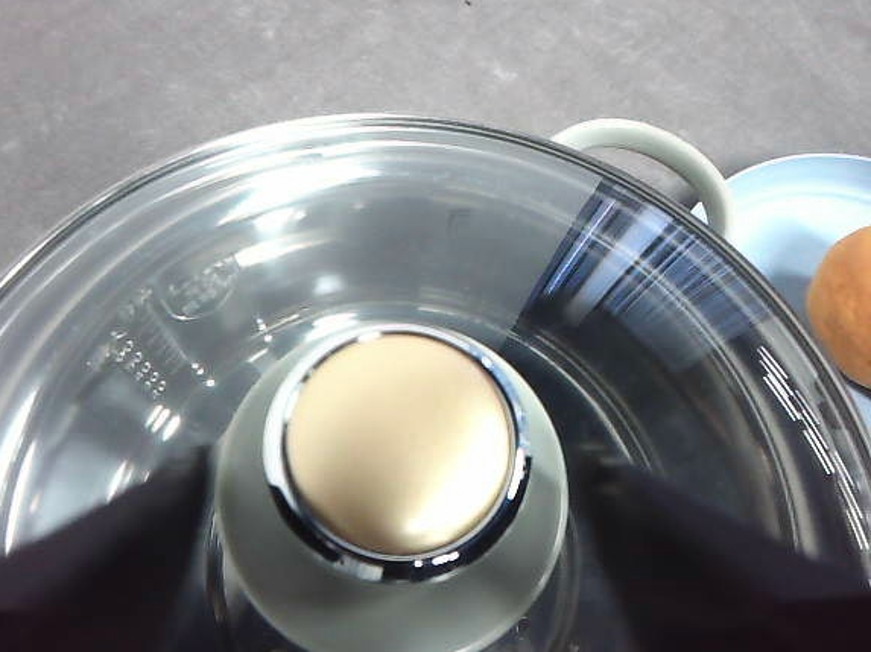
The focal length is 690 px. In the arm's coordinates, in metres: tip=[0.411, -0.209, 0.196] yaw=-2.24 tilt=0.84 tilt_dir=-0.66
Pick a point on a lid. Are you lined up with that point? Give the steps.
Lid: pixel (119, 347)
Where the gripper would land if lowered vertically: (395, 464)
Gap right in the picture ≈ -0.081 m
Gap up in the picture ≈ 0.051 m
Picture right, in the arm's axes = (cos(yaw), sin(yaw)) = (cos(-2.24), sin(-2.24)) = (-0.620, -0.784)
Picture up, in the arm's axes = (-sin(yaw), cos(yaw)) = (0.784, -0.620)
Move = gap right × picture right + gap up × picture up = -0.081 × (-0.620, -0.784) + 0.051 × (0.784, -0.620) = (0.090, 0.032) m
Goal = tip + move = (0.411, -0.209) + (0.090, 0.032) = (0.501, -0.177) m
Distance to move = √(0.090² + 0.032²) = 0.096 m
Lined up (within 0.02 m)? 0.096 ≥ 0.02, so no
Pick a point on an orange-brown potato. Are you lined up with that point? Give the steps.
Orange-brown potato: pixel (838, 297)
Where the gripper would land if lowered vertically: (395, 464)
Gap right in the picture ≈ 0.193 m
Gap up in the picture ≈ 0.113 m
Picture right, in the arm's axes = (cos(yaw), sin(yaw)) = (cos(-2.24), sin(-2.24)) = (-0.620, -0.784)
Picture up, in the arm's axes = (-sin(yaw), cos(yaw)) = (0.784, -0.620)
Move = gap right × picture right + gap up × picture up = 0.193 × (-0.620, -0.784) + 0.113 × (0.784, -0.620) = (-0.031, -0.221) m
Goal = tip + move = (0.411, -0.209) + (-0.031, -0.221) = (0.380, -0.430) m
Distance to move = √((-0.031)² + (-0.221)²) = 0.223 m
Lined up (within 0.02 m)? 0.223 ≥ 0.02, so no
